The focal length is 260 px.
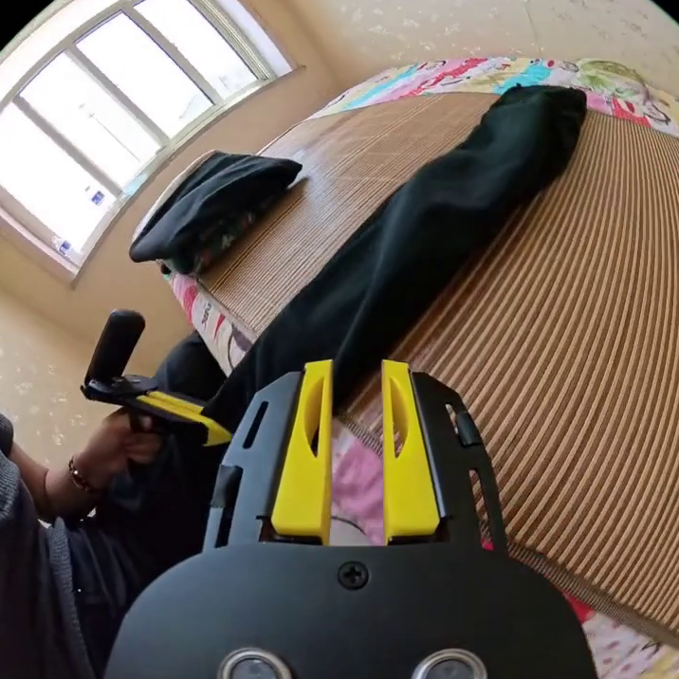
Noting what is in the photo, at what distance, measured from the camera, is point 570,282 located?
0.180 meters

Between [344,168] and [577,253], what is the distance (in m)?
0.469

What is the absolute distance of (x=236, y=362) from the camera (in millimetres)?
342

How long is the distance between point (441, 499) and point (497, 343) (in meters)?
0.167

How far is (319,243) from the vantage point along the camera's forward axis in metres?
0.384

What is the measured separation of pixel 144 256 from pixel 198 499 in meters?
0.536

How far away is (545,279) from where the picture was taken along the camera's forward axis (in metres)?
0.194

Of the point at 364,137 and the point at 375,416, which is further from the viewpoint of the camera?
the point at 364,137

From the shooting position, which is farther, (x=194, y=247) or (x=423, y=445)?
(x=194, y=247)

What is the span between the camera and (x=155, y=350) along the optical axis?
5.073ft

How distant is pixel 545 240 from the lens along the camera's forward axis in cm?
21.2

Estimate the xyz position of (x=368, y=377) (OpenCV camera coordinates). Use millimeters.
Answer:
(25, 33, 227)

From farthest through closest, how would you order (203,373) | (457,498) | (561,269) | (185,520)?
1. (203,373)
2. (185,520)
3. (561,269)
4. (457,498)

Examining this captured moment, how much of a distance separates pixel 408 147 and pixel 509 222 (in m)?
0.325

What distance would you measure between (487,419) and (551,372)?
6.2cm

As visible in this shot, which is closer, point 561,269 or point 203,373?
point 561,269

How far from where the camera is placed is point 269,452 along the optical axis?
0.242 feet

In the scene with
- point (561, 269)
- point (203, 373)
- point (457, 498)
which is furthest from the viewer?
point (203, 373)

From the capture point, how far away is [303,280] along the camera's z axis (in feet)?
1.162

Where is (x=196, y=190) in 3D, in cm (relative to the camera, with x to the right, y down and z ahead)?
(-33.0, -35.2, 52.2)

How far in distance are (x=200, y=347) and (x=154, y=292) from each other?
51.07 inches

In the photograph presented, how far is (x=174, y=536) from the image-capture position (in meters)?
0.282

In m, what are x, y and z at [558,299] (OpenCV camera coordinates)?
(0.185, -0.040, 0.179)
